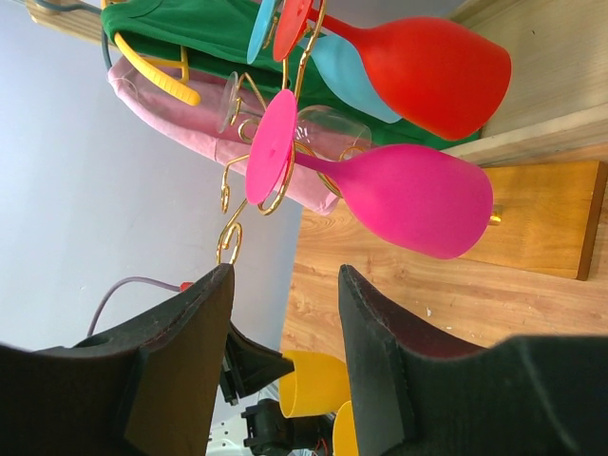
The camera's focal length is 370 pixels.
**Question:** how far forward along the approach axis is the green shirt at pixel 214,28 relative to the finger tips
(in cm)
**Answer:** About 40.1 cm along the axis.

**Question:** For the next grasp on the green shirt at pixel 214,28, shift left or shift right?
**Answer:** Going by the photo, left.

